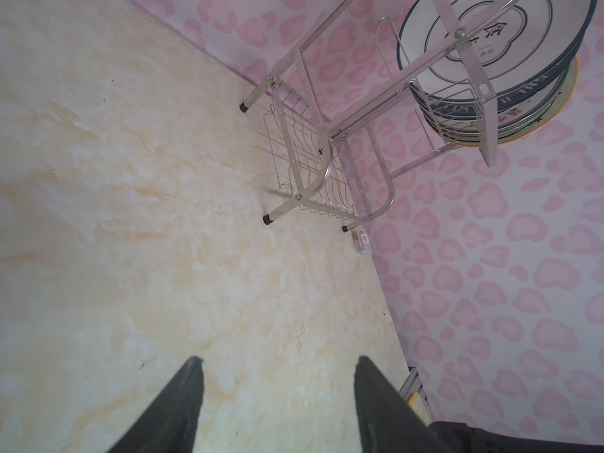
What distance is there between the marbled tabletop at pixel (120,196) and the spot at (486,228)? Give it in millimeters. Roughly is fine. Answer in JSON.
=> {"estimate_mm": 809}
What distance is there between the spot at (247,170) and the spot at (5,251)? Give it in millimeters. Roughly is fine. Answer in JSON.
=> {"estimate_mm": 324}
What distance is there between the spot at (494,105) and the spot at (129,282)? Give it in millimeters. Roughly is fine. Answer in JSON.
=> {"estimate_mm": 427}
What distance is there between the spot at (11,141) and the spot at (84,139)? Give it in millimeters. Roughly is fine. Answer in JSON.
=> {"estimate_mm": 57}
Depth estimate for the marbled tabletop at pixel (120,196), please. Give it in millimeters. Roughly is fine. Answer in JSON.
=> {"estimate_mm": 255}
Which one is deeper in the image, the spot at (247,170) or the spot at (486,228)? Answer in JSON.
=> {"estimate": "spot at (486,228)"}
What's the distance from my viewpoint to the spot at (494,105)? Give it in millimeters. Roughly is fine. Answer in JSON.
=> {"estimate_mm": 304}
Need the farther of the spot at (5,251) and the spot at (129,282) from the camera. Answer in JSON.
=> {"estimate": "spot at (129,282)"}
